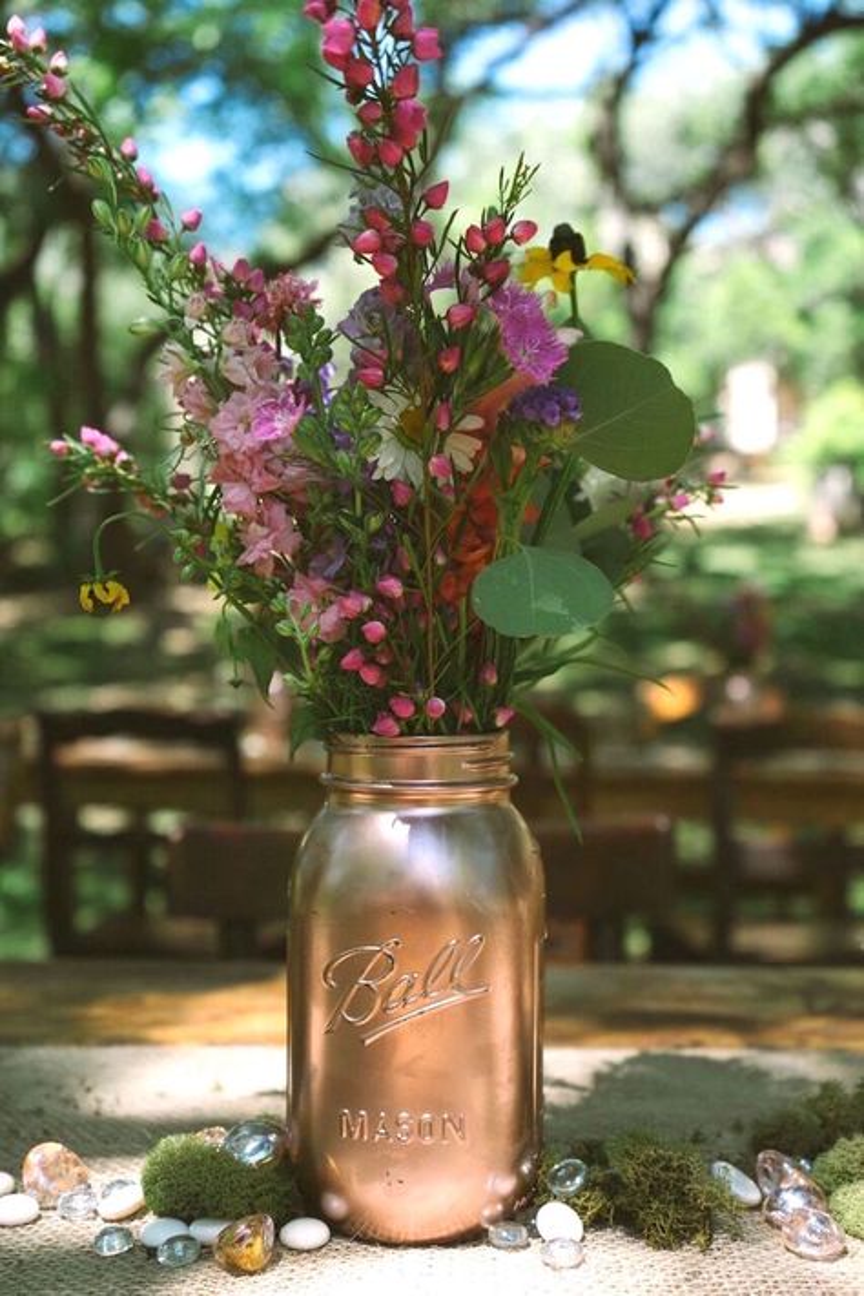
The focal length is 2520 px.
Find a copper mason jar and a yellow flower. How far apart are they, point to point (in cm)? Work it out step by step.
Copper mason jar: at (416, 992), depth ≈ 86.1 cm
Yellow flower: at (569, 268), depth ≈ 92.5 cm
Gap across the image ≈ 26.3 cm
Depth gap = 92.5 - 86.1 = 6.4 cm
Distance = √(gap across the image² + depth gap²) = √(26.3² + 6.4²) = 27.1 cm
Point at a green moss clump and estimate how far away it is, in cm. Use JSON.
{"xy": [648, 1189], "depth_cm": 89.4}
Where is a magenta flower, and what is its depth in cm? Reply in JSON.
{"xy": [527, 334], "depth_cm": 84.2}
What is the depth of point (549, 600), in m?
0.840
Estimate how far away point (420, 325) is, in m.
0.854
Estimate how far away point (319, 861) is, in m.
0.878
